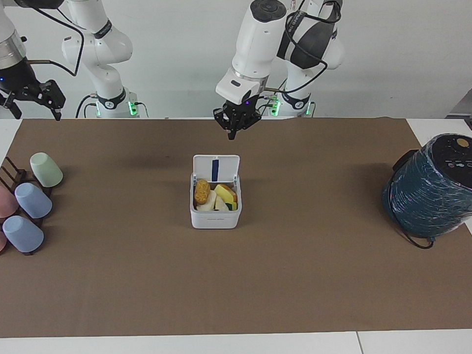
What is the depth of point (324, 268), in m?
0.885
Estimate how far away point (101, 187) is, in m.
1.036
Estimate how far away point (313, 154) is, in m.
1.136
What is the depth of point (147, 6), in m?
1.486
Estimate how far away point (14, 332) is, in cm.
77.4
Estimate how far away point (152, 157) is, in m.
1.120
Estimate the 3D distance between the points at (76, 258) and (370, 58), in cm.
186.3
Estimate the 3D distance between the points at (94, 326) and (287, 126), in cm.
96.6
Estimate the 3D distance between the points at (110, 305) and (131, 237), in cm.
19.9
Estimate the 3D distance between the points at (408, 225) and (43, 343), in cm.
108.4
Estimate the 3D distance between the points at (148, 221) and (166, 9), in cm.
110.5
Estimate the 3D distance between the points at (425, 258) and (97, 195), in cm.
105.1
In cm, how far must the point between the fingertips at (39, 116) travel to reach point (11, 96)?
8.5
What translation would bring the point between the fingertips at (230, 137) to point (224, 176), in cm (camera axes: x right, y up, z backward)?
-1.2, -10.9, -8.7
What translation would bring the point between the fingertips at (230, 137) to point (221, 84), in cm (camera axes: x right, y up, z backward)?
-3.5, 8.8, 20.1
